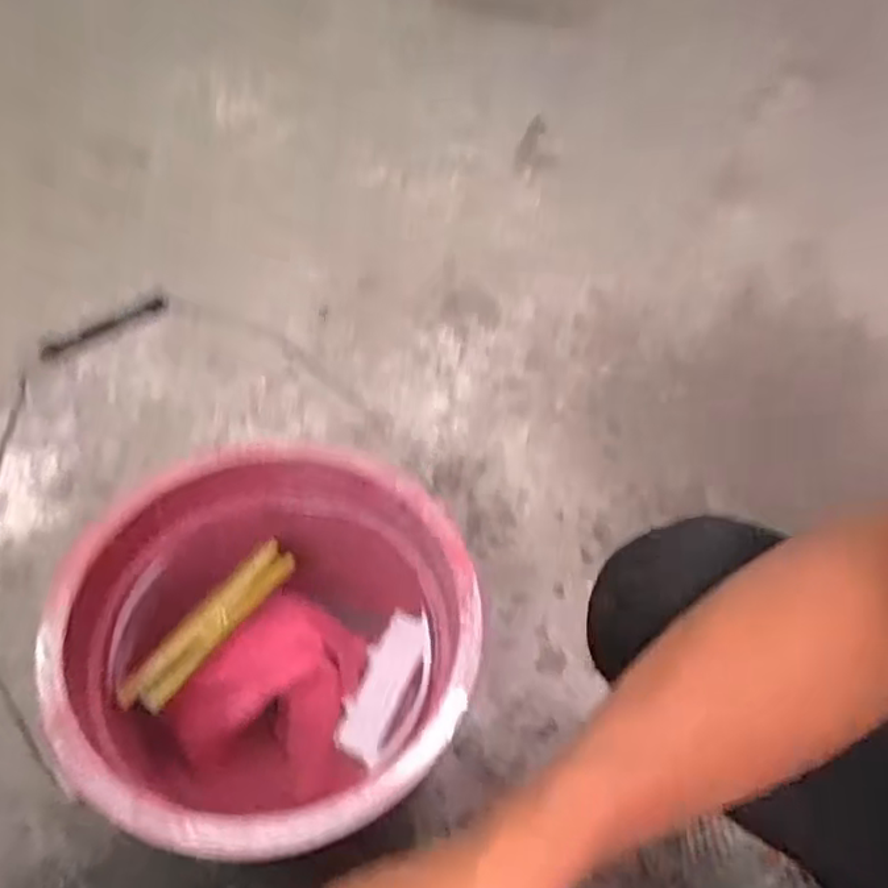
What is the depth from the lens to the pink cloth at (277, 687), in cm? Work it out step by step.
Edge pixels: (293, 594), (293, 804)
True span across the line of sight: about 16.4 cm
Span in pixels = 804 - 594 = 210 px
Focal length: about 770 px
Depth = focal length * true span / span in pixels = 770 * 16.4 / 210 = 60.1 cm
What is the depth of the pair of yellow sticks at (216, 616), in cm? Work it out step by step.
Edge pixels: (282, 550), (126, 709)
True span across the line of sight: about 16.2 cm
Span in pixels = sqrt((282 - 126)^2 + (709 - 550)^2) = 223 px
Depth = focal length * true span / span in pixels = 770 * 16.2 / 223 = 55.9 cm
